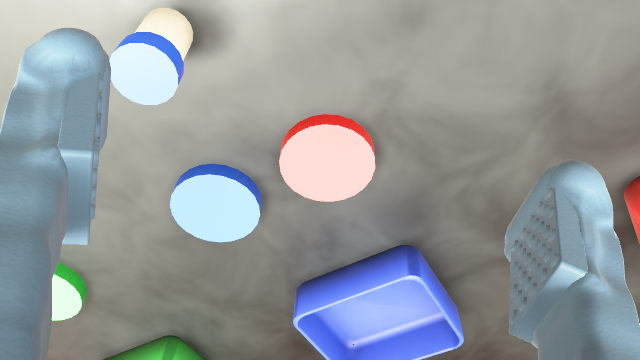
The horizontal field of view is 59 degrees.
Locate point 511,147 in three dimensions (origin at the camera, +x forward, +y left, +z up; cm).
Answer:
(30.6, -10.4, 1.8)

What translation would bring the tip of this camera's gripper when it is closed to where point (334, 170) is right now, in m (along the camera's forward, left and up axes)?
(0.170, -0.006, -0.003)

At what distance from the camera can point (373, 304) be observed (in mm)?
384

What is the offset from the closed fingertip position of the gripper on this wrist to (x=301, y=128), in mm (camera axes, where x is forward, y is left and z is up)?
(156, 11, 19)

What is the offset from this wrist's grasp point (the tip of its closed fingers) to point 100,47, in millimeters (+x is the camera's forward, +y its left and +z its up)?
(-21, 47, 19)

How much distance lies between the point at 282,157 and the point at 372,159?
0.158 ft

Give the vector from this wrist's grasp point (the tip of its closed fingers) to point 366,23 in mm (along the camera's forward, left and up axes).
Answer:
(128, -20, 66)

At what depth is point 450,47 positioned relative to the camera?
0.888ft

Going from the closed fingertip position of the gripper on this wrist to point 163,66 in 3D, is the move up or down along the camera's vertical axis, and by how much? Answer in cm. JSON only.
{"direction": "up", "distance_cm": 3.9}

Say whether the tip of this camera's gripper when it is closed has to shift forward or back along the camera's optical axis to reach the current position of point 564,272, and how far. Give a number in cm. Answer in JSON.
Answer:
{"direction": "back", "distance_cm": 3.0}

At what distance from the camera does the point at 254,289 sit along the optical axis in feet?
1.252

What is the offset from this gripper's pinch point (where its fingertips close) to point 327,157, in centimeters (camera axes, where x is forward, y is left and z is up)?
(16.4, -0.2, 0.4)

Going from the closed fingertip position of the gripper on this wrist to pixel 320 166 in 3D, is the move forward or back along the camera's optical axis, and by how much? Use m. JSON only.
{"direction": "forward", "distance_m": 0.168}

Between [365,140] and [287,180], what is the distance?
50 mm

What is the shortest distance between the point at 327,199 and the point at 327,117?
0.051 meters

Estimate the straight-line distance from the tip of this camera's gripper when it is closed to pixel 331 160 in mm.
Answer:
166

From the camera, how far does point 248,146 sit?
30.9 centimetres

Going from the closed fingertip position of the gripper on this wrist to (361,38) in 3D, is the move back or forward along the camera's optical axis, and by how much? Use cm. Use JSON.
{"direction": "forward", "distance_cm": 13.3}

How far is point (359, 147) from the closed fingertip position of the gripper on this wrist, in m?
0.161

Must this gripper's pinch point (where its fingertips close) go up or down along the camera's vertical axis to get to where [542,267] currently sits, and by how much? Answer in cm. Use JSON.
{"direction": "down", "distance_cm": 2.6}
